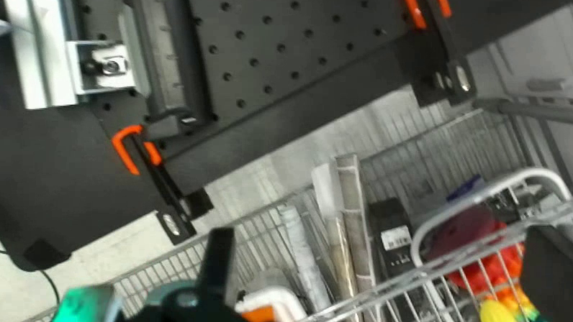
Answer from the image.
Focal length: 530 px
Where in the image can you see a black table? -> (273, 26)
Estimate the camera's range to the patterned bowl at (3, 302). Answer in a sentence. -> I can't answer that: there isn't a patterned bowl in the photo.
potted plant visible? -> No.
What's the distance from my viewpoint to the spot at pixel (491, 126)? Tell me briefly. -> 44.3 inches, roughly.
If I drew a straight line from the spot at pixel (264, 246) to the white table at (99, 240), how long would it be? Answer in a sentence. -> No white table in view, so I can't say.
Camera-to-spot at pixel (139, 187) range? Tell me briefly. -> Somewhere near 18.6 inches.
